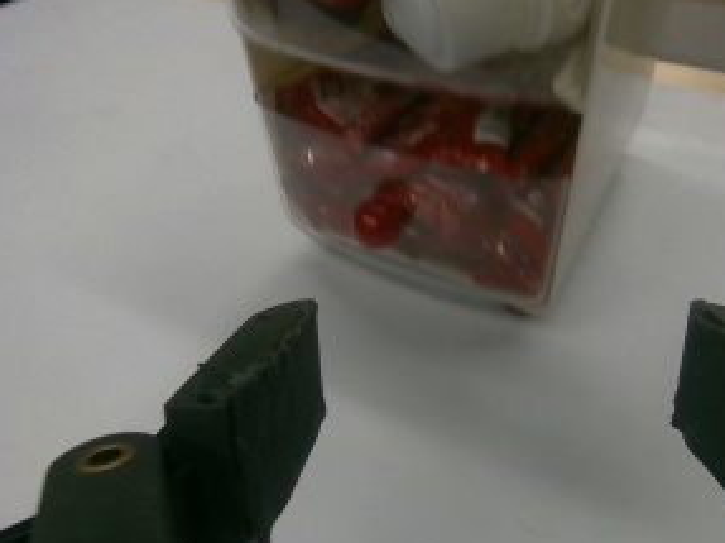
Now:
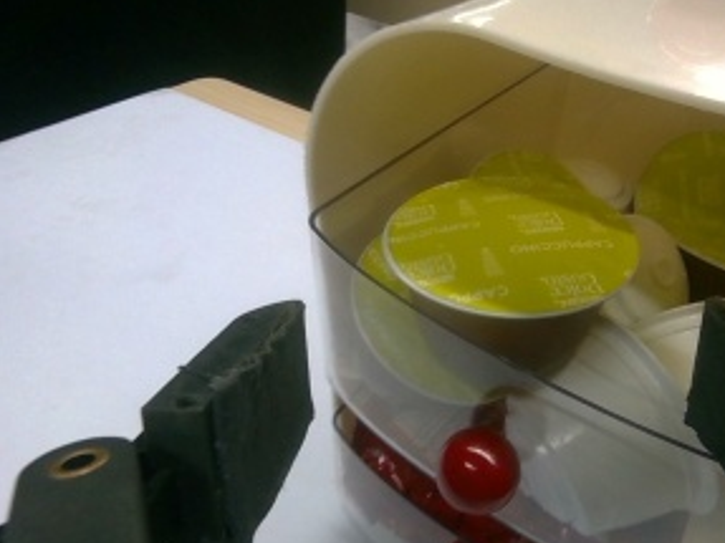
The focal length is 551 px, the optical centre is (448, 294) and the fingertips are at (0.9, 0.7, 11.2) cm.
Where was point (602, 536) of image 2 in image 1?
[472, 69]
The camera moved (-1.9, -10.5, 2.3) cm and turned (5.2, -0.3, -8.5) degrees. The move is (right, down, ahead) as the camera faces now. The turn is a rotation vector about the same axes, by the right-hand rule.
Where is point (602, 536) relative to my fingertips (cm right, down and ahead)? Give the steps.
In image 1: (472, 69)
Lens distortion: small
Without the rotation = (472, 69) rotated by (-5.2, 0.3, 8.5) degrees = (502, 131)
Parallax in y = 131 - 536 = -405 px
Pixels from centre = 131 - 294 = -163 px
Depth = (focal length * move down - pixels from centre * move ahead) / parallax = (551 * (-10.5) - (-163) * 2.3) / (-405) = (-5785.5 - (-374.9)) / (-405) = -5410.6 / (-405) = 13.4 cm
Right of the camera = (x - centre x) * depth / focal length = (602 - 448) * 13.4 / 551 = 3.7 cm
Down from the camera = (y - centre y) * depth / focal length = (536 - 294) * 13.4 / 551 = 5.9 cm
Offset = (right, down, depth) - fingertips = (3.7, 5.9, 13.4) - (0.9, 0.7, 11.2) = (2.8, 5.2, 2.2) cm
Between the fingers? no
